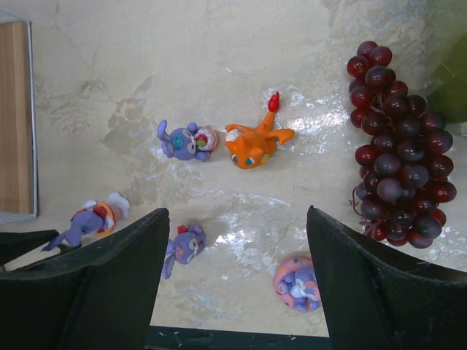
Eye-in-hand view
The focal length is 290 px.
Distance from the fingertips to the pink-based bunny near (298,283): 17.9 cm.
